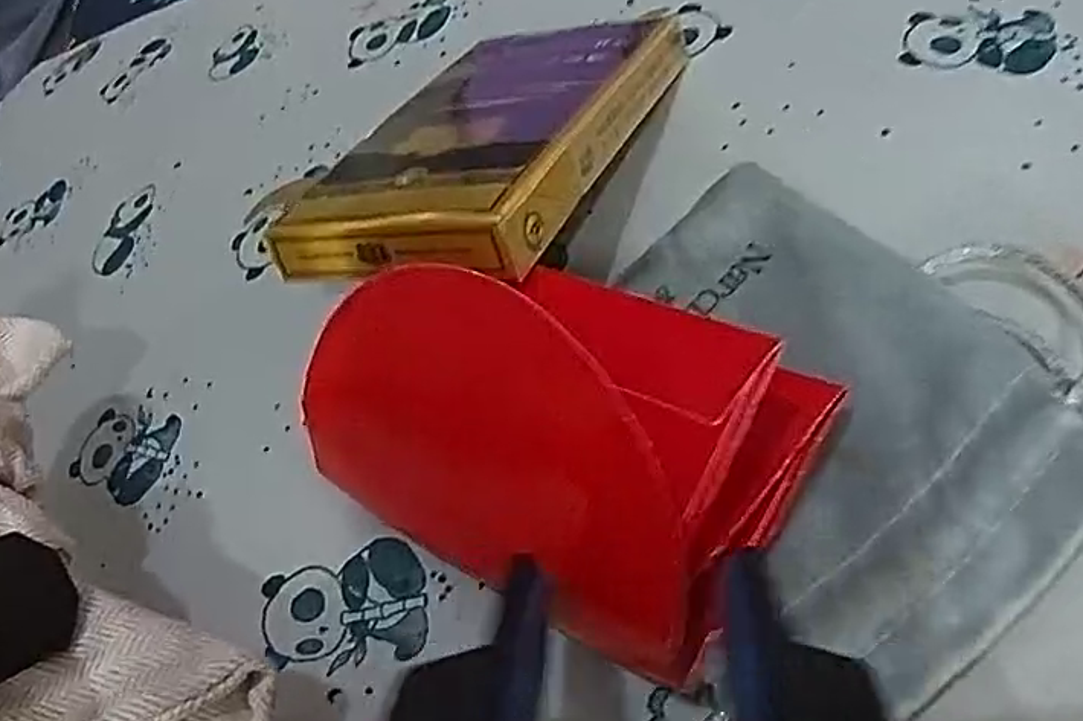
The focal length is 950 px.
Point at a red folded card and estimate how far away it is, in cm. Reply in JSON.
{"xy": [542, 427], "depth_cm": 12.4}
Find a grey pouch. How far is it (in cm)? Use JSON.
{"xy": [915, 442], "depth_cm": 14.1}
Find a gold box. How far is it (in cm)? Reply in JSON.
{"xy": [488, 153], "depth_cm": 15.9}
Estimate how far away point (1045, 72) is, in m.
0.184
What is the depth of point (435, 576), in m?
0.158
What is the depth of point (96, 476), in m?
0.198
